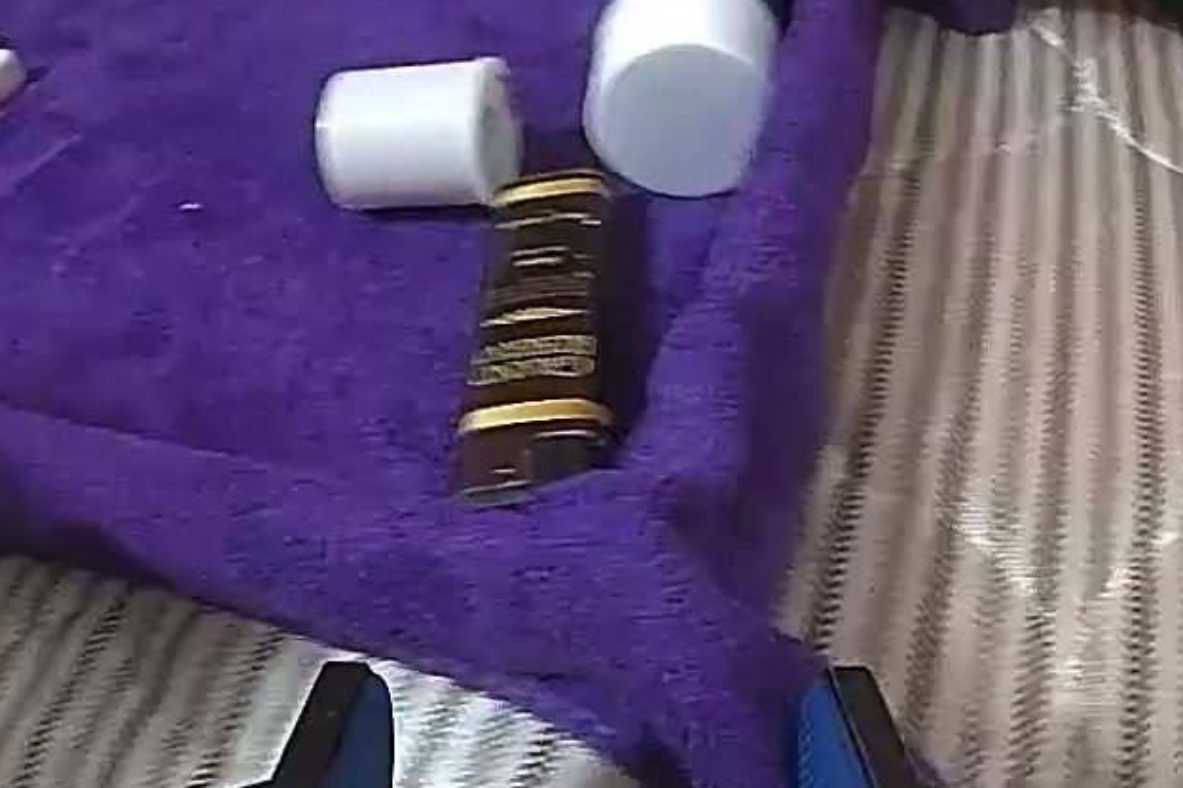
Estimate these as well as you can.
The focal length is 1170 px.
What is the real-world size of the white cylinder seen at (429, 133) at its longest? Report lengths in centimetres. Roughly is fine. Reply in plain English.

The estimated length of the white cylinder seen at (429, 133) is 4 centimeters.

